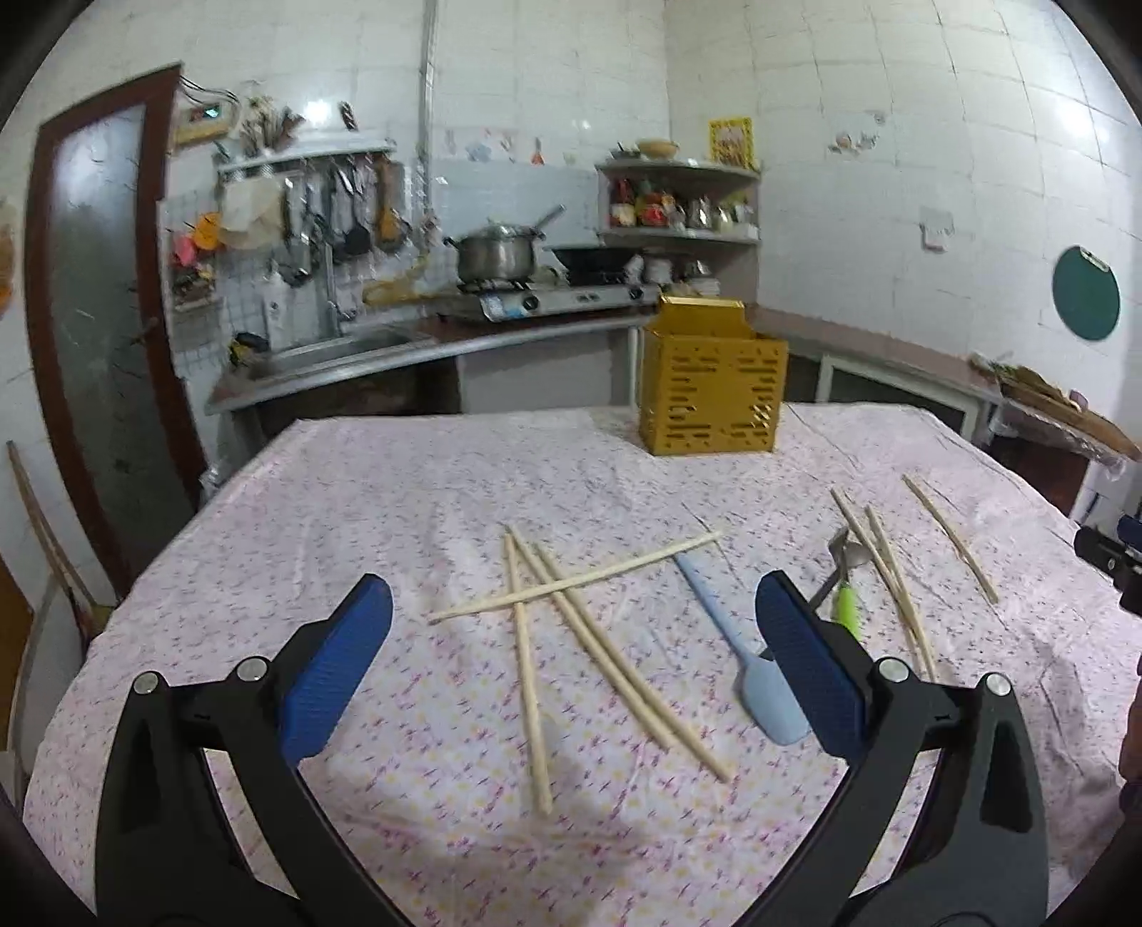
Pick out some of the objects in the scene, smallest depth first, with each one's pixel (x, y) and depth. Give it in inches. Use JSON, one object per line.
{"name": "wooden chopstick", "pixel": [538, 759], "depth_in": 6.8}
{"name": "wooden chopstick", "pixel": [691, 740], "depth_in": 7.1}
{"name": "wooden chopstick", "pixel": [654, 725], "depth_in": 7.5}
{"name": "blue spatula", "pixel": [764, 692], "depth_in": 7.8}
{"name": "wooden chopstick", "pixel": [909, 615], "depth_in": 9.1}
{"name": "green handled peeler", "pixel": [846, 555], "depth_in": 11.6}
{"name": "yellow utensil holder", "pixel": [711, 382], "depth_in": 17.4}
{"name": "metal sink", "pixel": [323, 354], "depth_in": 41.0}
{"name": "gas stove", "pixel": [500, 305], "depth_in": 43.9}
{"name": "silver cooking pot", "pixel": [495, 252], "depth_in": 46.2}
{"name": "corner shelf", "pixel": [691, 177], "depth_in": 66.7}
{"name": "corner shelf", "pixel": [647, 235], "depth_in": 73.1}

